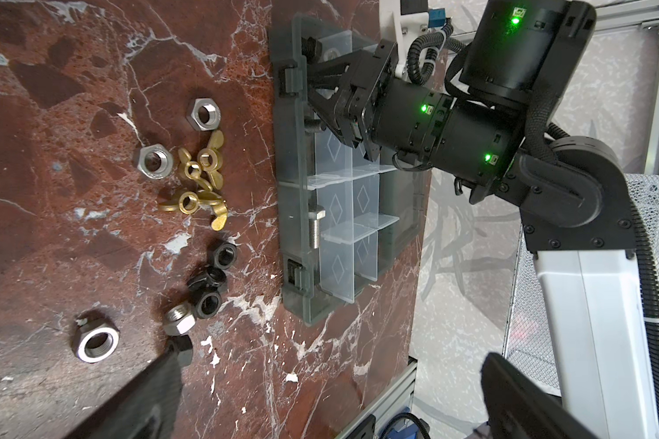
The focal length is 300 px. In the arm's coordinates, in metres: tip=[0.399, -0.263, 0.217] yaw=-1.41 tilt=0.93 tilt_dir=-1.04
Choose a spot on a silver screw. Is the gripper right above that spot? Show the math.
Silver screw: pixel (314, 227)
Spot straight below the gripper: (110, 244)
Error right in the picture ≈ 0.181 m
Error up in the picture ≈ -0.018 m, after correcting for the viewing angle (in raw pixels, the point is above the landing spot)
Picture right, in the arm's axes = (cos(yaw), sin(yaw)) = (cos(-1.41), sin(-1.41)) = (0.160, -0.987)
Picture up, in the arm's axes = (-sin(yaw), cos(yaw)) = (0.987, 0.160)
Move = error right × picture right + error up × picture up = 0.181 × (0.160, -0.987) + (-0.018) × (0.987, 0.160) = (0.011, -0.182) m
New position = tip + move = (0.399, -0.263) + (0.011, -0.182) = (0.410, -0.445) m
Distance to move = √(0.011² + (-0.182)²) = 0.182 m
Lined up (within 0.02 m)? 0.182 ≥ 0.02, so no
